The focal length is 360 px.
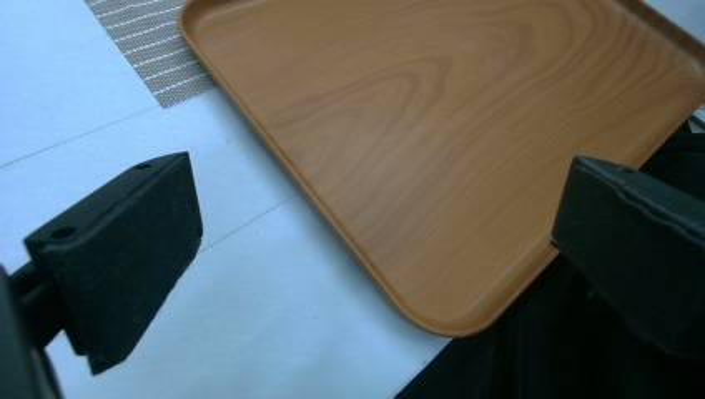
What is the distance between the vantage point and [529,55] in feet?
0.93

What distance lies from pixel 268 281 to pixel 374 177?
0.268 ft

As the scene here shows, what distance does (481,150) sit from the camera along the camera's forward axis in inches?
9.04

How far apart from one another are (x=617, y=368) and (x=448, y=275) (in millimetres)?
93

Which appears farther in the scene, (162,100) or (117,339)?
(162,100)

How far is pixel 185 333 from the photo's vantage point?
154 mm

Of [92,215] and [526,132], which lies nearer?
[92,215]

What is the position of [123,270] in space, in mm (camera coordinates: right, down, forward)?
(-41, 13, 64)

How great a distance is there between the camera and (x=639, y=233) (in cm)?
6.6

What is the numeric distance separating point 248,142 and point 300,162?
0.108ft

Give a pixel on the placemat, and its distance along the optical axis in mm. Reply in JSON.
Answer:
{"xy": [158, 42], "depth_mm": 229}

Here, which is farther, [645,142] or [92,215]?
[645,142]

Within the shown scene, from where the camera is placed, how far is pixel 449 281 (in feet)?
0.61

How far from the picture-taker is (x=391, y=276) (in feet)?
0.59

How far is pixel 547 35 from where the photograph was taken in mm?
300

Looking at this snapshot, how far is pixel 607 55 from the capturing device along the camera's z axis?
0.30 m

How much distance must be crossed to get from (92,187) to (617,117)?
345 millimetres

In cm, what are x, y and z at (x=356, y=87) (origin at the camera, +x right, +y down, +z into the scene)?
(0.3, -7.4, 23.6)
